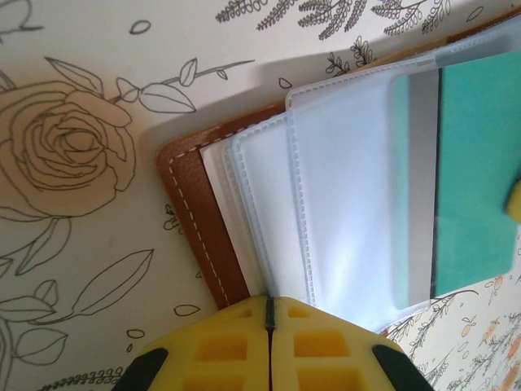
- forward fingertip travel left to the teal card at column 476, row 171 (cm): 3
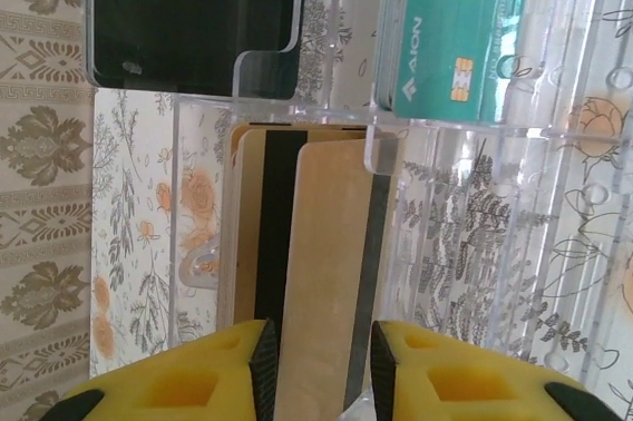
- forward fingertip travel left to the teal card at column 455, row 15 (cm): 5
